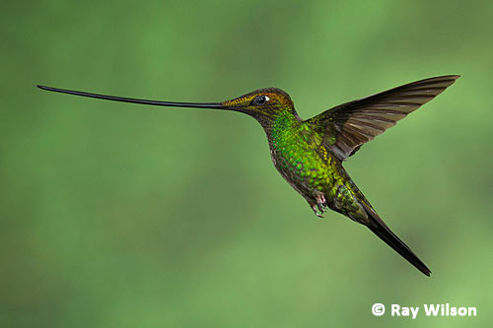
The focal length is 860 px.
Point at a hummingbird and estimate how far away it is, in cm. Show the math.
Pixel: (324, 143)
Endpoints: (40, 87), (428, 270)
Span in pixels = √((428 − 40)² + (270 − 87)²) = 429 px
True span ≈ 20.8 cm
Distance = focal length × true span / span in pixels = 860 × 20.8 / 429 = 41.7 cm
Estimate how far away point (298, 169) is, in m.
0.415
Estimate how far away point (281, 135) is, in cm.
41.2
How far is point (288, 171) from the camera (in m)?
0.415
